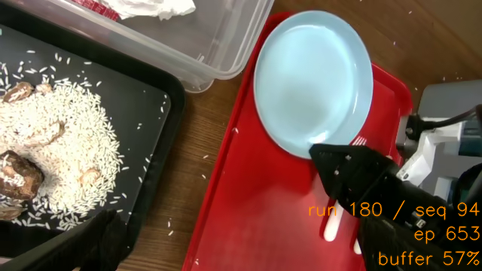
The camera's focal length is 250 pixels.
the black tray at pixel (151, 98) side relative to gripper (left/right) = Left.
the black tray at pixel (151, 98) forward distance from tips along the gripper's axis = 182 mm.
